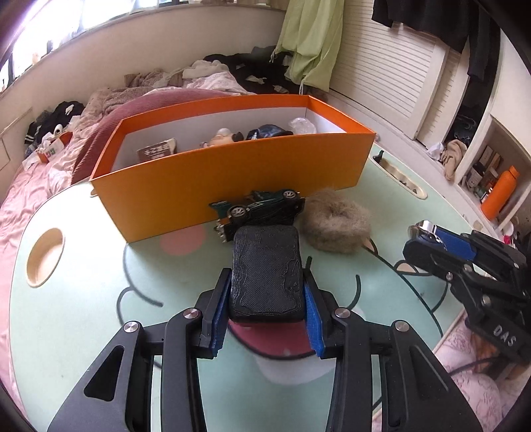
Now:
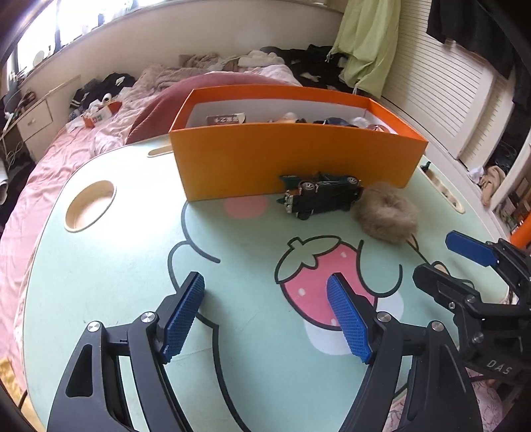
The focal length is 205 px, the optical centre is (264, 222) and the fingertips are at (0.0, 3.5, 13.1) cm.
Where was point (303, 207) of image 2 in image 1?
[239, 234]
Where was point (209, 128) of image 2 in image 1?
[131, 168]
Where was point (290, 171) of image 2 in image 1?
[224, 195]
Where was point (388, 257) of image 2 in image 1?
[342, 269]
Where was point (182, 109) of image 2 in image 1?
[108, 147]
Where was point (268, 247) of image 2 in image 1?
[208, 282]
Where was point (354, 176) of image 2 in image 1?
[292, 188]
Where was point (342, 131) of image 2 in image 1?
[275, 142]
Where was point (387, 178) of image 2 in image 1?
[334, 181]
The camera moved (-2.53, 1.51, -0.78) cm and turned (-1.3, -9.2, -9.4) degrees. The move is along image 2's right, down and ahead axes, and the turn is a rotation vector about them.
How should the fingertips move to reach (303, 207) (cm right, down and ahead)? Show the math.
Same point in image 1: (239, 234)
Lens distortion: small
With the camera's turn undone = (239, 234) rotated by (1.3, 9.2, 9.4) degrees = (271, 228)
Shift in x = 271 - 303 = -32 px
Pixels from centre = 271 - 264 = 7 px
Depth = (focal length × move right - pixels from centre × move ahead) / shift = (205 × (-2.53) - 7 × (-0.78)) / (-32) = (-518.65 - (-5.46)) / (-32) = -513.19 / (-32) = 16.0 cm
Right of the camera = (x - centre x) × depth / focal length = (303 - 264) × 16.0 / 205 = 3.0 cm
Down from the camera = (y - centre y) × depth / focal length = (207 - 222) × 16.0 / 205 = -1.2 cm
Offset = (right, down, depth) - fingertips = (3.0, -1.2, 16.0) - (0.0, 3.5, 13.1) = (3.0, -4.7, 2.9) cm
Between the fingers? no
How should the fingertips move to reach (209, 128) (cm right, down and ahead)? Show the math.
Same point in image 1: (131, 168)
Lens distortion: too large to triangulate
Depth by eye ≈ 11.9 cm
Right of the camera ≈ -3.5 cm
Down from the camera ≈ -6.1 cm
Offset = (right, down, depth) - fingertips = (-3.5, -6.1, 11.9) - (0.0, 3.5, 13.1) = (-3.5, -9.6, -1.2) cm
Between the fingers? no
